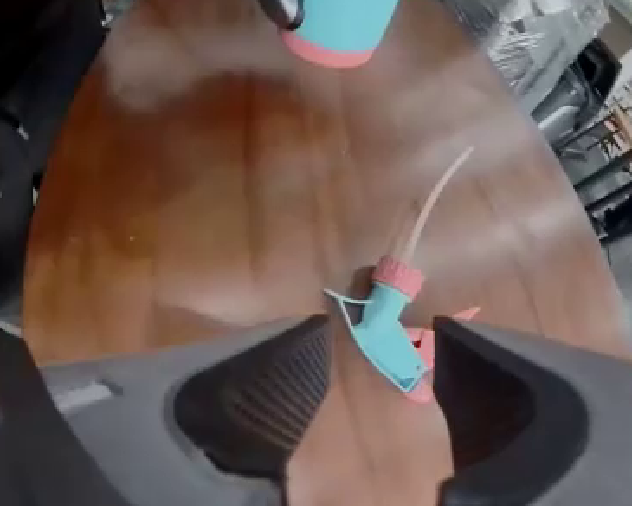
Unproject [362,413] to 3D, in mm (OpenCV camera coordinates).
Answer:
(24, 99, 154)

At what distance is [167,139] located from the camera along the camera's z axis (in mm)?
171

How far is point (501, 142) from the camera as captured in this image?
254 mm

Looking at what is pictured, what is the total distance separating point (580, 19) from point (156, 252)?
1.169 m

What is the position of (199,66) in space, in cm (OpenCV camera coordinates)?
(-11.2, -15.5, 19.3)

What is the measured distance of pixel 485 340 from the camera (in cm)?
8.0

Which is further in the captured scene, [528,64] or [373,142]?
[528,64]

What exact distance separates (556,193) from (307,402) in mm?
381

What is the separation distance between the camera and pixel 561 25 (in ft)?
1.186

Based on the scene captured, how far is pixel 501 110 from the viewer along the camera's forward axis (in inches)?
10.99

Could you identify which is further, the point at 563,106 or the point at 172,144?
the point at 563,106

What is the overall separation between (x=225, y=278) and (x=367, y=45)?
18.4 centimetres

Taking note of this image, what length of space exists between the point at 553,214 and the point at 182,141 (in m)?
0.397

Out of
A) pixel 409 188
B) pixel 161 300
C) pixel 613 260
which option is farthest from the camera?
pixel 613 260

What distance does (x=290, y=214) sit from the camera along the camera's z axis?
0.177 meters

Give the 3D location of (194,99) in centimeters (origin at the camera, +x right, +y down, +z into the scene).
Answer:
(-10.3, -11.4, 18.4)

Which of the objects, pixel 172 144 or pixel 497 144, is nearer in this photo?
pixel 172 144

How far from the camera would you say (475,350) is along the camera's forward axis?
78 millimetres

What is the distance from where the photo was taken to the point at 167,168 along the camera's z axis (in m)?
0.167

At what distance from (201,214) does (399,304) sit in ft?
0.436

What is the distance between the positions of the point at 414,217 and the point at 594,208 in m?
2.135

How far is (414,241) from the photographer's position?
187mm

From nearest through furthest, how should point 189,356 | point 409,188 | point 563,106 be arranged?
point 189,356, point 409,188, point 563,106
